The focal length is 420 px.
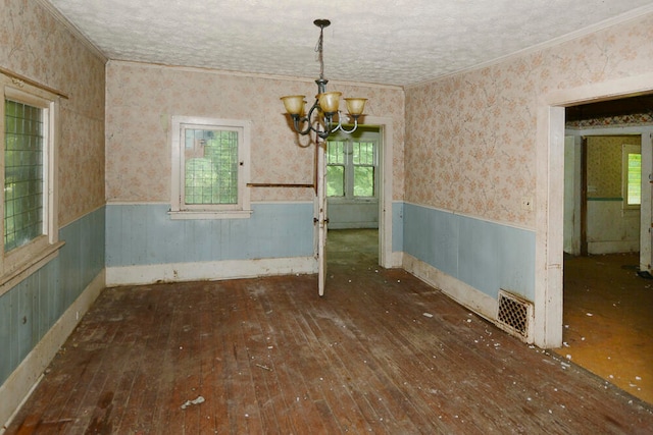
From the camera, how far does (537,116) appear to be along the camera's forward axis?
352 cm

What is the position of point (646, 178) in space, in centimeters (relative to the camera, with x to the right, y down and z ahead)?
(446, -54, 587)

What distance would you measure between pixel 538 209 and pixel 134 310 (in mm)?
3906

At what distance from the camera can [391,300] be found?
15.4ft

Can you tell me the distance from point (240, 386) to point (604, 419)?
222 cm

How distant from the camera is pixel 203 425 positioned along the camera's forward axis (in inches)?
92.7

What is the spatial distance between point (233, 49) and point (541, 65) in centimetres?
279

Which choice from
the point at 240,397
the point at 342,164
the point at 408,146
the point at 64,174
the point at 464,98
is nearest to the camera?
the point at 240,397

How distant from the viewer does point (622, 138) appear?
24.6 ft

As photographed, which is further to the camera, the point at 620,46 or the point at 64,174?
the point at 64,174

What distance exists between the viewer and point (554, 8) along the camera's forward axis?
2809 mm

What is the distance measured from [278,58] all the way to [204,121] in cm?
134

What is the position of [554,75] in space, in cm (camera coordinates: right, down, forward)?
(183, -114, 338)

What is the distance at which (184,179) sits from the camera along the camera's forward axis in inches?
205

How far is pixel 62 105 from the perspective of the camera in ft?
11.1

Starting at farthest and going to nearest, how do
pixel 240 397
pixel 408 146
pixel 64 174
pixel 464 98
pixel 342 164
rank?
1. pixel 342 164
2. pixel 408 146
3. pixel 464 98
4. pixel 64 174
5. pixel 240 397

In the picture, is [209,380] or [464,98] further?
[464,98]

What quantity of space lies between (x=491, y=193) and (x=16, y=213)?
12.8ft

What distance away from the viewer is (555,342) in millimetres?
3490

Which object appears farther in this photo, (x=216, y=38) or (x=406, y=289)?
(x=406, y=289)

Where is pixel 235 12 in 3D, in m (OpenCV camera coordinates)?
(-0.67, -1.50, 3.08)

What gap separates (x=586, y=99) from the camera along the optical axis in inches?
121

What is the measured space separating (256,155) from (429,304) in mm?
2821
